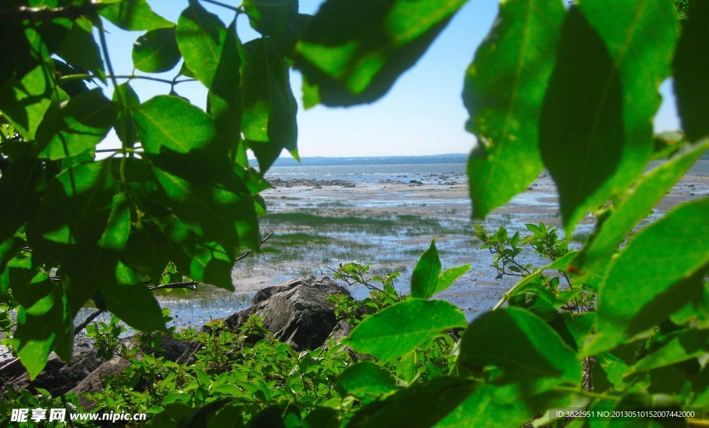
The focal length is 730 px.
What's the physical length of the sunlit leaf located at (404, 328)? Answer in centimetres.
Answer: 7.4 cm
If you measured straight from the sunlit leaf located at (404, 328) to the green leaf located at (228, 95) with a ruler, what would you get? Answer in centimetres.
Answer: 18.1 cm
